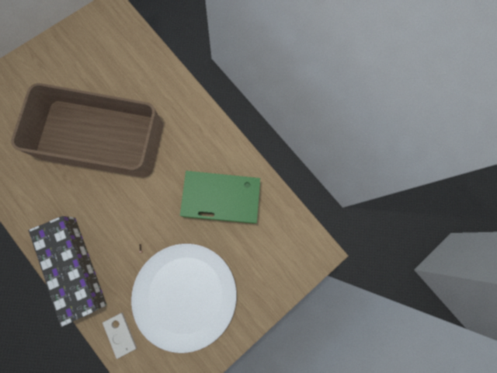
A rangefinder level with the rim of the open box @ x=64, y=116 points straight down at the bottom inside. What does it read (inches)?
3.4

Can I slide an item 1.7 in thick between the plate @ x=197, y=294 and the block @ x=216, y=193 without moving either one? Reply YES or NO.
YES

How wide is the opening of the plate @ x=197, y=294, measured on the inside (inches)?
10.2

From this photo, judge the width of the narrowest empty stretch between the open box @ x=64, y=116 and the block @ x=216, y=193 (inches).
3.9

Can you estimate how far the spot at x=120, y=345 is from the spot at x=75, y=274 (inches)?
8.2

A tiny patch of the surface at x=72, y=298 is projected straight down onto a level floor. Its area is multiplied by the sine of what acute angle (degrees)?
90

